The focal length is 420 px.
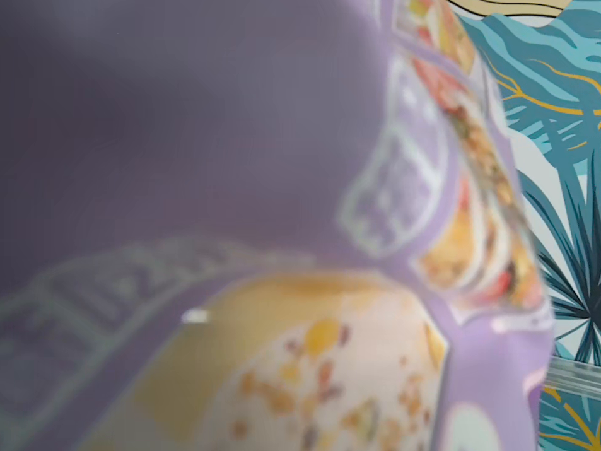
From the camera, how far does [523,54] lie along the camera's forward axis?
45.7cm

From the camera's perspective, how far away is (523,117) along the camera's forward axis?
49.0cm

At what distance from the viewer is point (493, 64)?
0.480 m

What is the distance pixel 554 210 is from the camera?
20.68 inches

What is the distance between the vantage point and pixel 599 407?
0.579 m

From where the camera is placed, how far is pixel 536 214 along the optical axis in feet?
1.778

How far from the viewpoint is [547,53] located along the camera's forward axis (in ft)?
1.454

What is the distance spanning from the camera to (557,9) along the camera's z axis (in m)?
0.417

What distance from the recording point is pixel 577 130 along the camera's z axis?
463 millimetres
